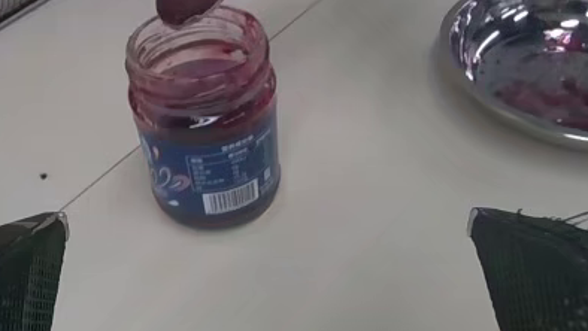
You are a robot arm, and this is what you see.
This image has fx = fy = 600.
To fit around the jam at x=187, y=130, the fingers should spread 0.052 m.
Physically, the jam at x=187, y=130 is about 0.084 m in length.
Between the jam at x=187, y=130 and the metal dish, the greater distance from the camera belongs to the metal dish.
